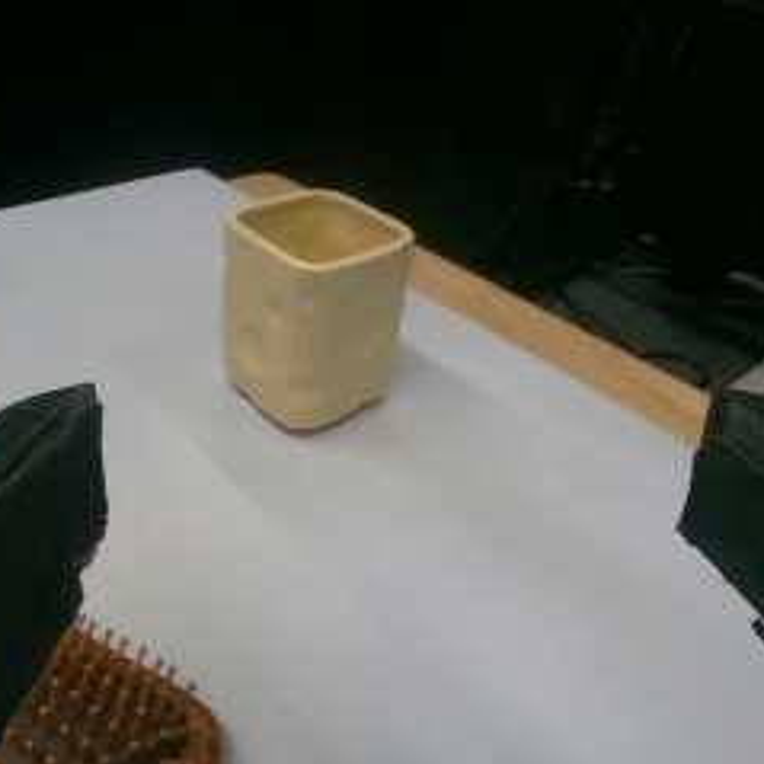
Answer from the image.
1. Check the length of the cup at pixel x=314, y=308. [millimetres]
138 millimeters
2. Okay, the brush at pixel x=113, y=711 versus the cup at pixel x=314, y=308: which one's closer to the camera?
The brush
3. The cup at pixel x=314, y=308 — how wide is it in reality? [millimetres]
97 millimeters
